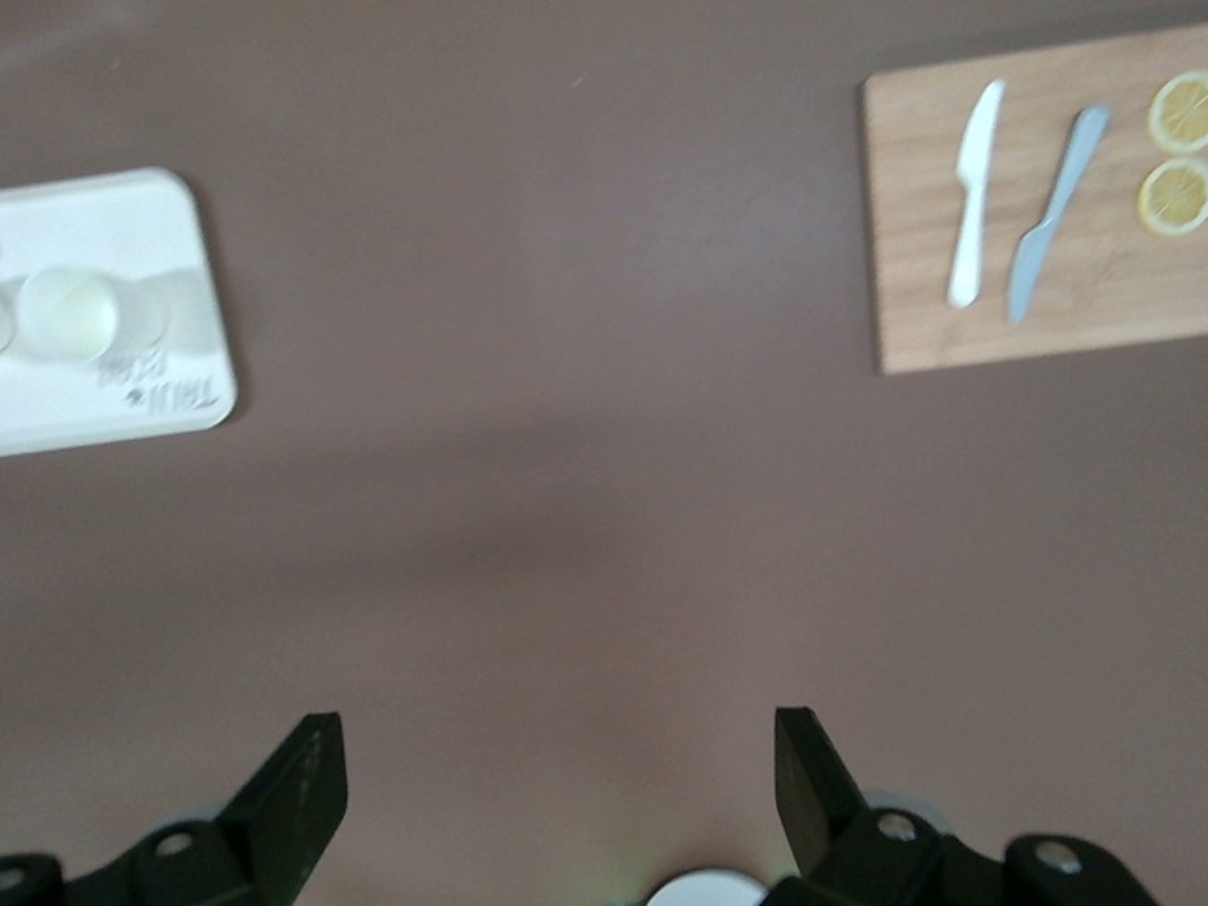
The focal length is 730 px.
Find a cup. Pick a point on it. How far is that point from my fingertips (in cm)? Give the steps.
Where the fingertips would meet: at (560, 722), depth: about 16.4 cm
Cup: at (70, 312), depth: about 58.0 cm
Ahead = object depth - fingertip depth = 58.0 - 16.4 = 41.6 cm
Right of the fingertips: about -42.0 cm
Down from the fingertips: about -17.5 cm
Straight-line distance = sqrt(ahead^2 + right^2 + down^2) = sqrt(41.6^2 + (-42.0)^2 + (-17.5)^2) = 61.7 cm
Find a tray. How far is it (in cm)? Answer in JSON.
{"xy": [85, 412], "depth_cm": 65.6}
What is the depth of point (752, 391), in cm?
63.5
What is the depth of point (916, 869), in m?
0.095
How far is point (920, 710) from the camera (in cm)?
68.5
